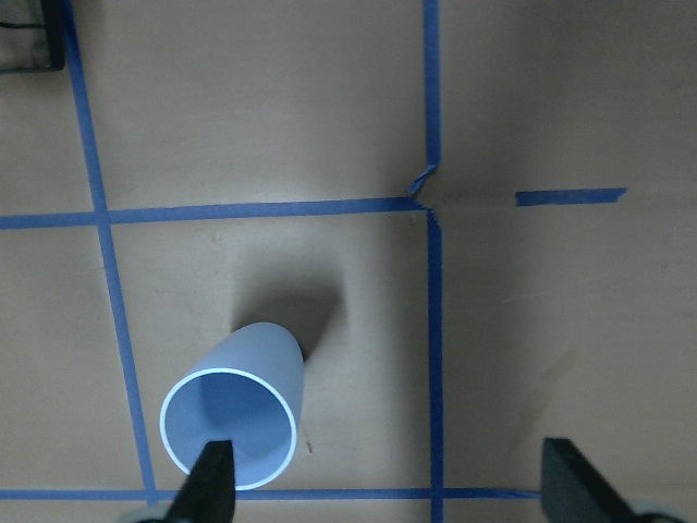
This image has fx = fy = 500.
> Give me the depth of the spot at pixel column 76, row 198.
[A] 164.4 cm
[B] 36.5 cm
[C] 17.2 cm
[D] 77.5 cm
[B] 36.5 cm
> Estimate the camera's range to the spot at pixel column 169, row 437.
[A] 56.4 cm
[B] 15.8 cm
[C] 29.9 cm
[C] 29.9 cm
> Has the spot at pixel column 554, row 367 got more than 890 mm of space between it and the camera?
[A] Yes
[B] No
[B] No
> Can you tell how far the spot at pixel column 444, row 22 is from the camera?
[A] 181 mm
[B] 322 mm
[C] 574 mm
[B] 322 mm
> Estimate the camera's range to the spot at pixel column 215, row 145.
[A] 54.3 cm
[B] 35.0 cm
[B] 35.0 cm
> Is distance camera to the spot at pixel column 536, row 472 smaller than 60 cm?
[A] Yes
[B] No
[A] Yes
